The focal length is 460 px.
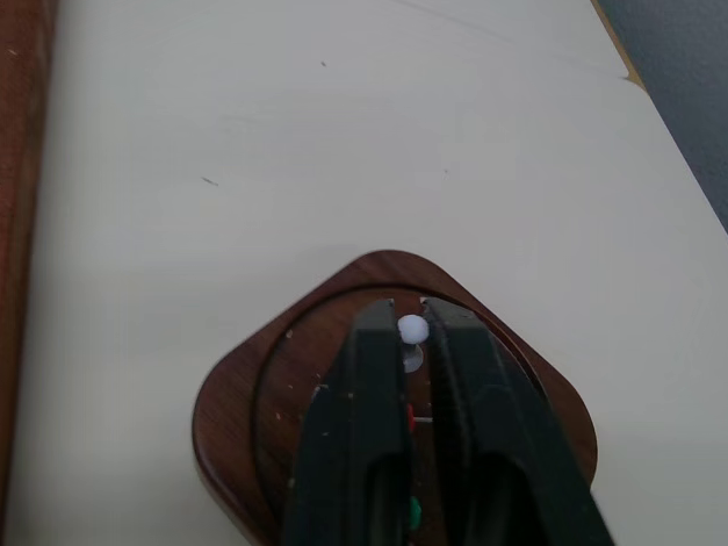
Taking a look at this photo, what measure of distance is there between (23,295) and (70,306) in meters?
0.011

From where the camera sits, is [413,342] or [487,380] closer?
[487,380]

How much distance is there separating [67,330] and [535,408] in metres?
0.114

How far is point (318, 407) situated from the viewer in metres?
0.065

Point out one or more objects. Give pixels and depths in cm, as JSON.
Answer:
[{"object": "white-headed pushpin", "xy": [411, 330], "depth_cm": 8.7}, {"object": "small dark reddish-brown tray", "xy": [245, 401], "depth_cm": 10.6}]

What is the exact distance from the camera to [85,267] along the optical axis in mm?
128

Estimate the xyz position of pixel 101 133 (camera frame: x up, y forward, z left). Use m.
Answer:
(0.048, 0.155, 0.090)

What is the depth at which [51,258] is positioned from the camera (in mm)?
127

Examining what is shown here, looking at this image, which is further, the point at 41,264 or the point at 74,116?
the point at 74,116

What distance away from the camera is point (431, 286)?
0.140 metres

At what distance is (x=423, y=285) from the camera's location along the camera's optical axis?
13.9 centimetres

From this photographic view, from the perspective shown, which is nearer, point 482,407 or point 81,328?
point 482,407

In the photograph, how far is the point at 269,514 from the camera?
0.313 ft

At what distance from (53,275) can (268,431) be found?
7.5 cm

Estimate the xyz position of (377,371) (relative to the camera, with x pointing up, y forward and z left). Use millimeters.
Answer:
(-15, 69, -2)

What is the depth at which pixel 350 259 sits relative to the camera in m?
0.150

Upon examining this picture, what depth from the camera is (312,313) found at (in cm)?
12.5

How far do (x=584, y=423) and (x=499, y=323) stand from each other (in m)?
0.035
